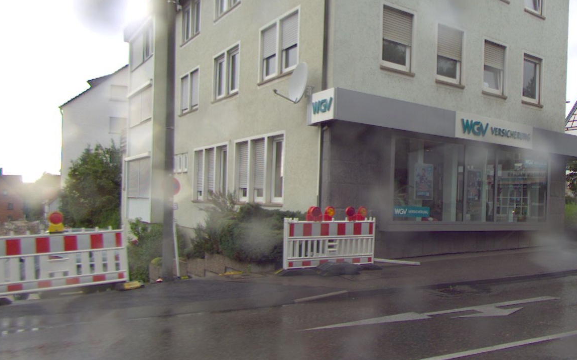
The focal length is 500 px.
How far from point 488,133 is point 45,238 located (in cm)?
1055

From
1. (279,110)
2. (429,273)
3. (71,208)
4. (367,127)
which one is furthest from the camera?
(71,208)

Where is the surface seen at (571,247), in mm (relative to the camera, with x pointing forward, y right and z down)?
(14355, 8812, 2021)

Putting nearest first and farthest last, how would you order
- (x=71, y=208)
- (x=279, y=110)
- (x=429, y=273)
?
(x=429, y=273) → (x=279, y=110) → (x=71, y=208)

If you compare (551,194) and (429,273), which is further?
(551,194)

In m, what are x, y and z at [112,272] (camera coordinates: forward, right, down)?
(9.30, -3.08, 1.59)

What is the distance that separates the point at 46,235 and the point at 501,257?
1030 cm

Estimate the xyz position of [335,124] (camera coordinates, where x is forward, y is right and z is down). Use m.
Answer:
(11.26, 1.09, -1.21)

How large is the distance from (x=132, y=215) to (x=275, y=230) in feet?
54.4

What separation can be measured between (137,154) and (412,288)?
17.5 metres

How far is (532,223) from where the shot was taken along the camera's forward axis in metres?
14.5

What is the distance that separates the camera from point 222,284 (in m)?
8.88

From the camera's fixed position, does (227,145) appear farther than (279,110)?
Yes

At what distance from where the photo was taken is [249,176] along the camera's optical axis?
15.2m

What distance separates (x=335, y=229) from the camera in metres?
10.5

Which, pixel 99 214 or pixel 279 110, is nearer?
pixel 279 110

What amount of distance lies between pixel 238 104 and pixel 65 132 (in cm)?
3432

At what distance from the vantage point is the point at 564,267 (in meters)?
11.0

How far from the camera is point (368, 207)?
35.6ft

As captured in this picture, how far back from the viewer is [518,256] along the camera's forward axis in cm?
1246

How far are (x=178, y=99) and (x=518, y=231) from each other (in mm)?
14185

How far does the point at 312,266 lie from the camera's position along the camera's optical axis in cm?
1031

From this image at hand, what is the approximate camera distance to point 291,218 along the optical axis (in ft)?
33.5
